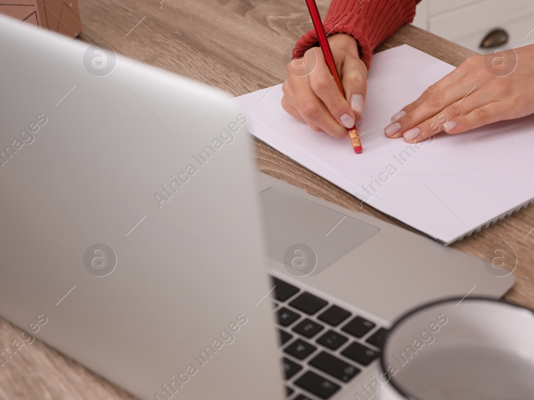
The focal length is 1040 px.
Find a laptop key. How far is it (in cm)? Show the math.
Position in the image: (334, 366)
Endpoints: (312, 358), (356, 375)
Apparent size = √((356 - 312)² + (375 - 358)²) = 47 px
Real size ≈ 2.8 cm
Depth = focal length × real size / apparent size = 1040 × 2.8 / 47 = 62.0 cm
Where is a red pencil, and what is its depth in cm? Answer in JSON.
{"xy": [321, 33], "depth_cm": 89.0}
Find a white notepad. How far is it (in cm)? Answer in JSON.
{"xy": [437, 164], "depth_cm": 81.8}
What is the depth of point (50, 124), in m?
0.59
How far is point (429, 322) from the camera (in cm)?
56.5
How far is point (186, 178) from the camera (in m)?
0.56
